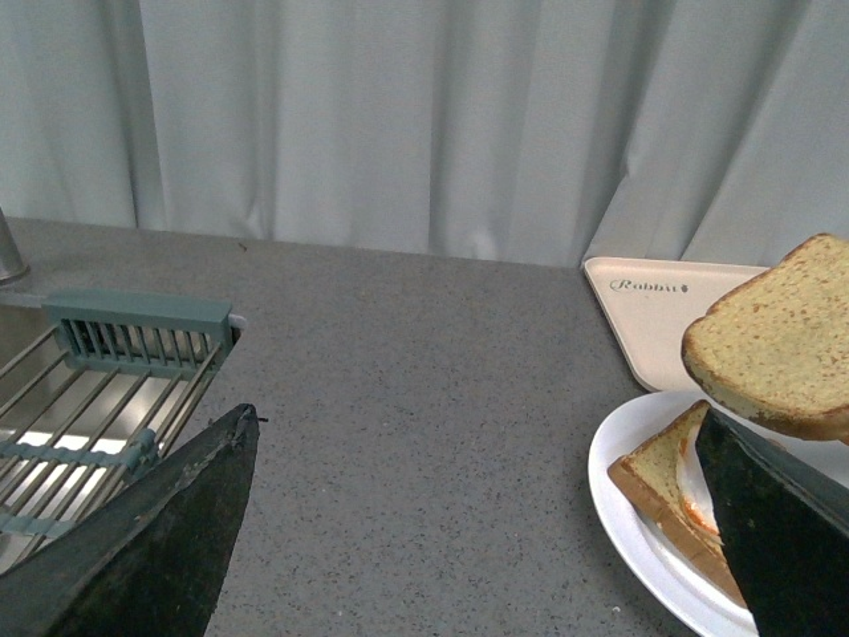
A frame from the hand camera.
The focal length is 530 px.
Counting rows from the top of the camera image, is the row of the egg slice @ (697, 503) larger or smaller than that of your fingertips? Larger.
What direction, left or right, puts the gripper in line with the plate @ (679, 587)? Right.
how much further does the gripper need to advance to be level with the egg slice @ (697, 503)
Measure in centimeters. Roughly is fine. 16 cm.
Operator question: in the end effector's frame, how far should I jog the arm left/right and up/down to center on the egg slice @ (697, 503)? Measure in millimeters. Right by 166 mm and down by 202 mm.
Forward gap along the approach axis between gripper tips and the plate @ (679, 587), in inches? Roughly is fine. 5 in.
